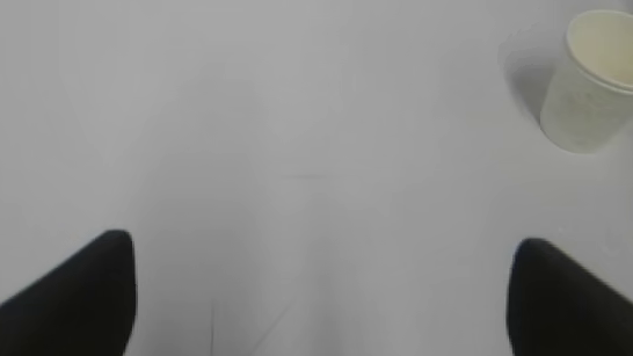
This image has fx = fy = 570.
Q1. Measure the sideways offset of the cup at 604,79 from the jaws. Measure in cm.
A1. Close to 17.7 centimetres right.

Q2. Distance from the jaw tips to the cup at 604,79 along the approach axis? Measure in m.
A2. That'd be 0.250 metres.

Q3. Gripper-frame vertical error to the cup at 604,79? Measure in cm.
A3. It's 3.5 centimetres down.

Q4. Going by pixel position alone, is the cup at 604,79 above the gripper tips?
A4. Yes.

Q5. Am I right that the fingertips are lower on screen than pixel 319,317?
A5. No.

